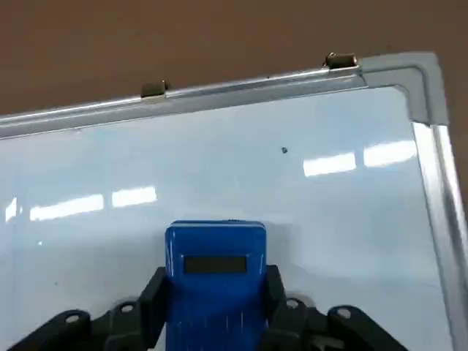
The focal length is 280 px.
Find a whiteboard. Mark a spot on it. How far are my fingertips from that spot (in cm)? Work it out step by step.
Where the fingertips would meet: at (219, 275), depth ≈ 15.6 cm
Whiteboard: at (320, 167), depth ≈ 17.2 cm
Forward = object depth − fingertip depth = 17.2 − 15.6 = 1.6 cm
Right of the fingertips ≈ 6.1 cm
Down from the fingertips ≈ -6.0 cm
Distance = √(forward² + right² + down²) = √(1.6² + 6.1² + (-6.0)²) = 8.7 cm
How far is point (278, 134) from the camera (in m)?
0.177
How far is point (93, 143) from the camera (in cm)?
19.2
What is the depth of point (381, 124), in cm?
17.0
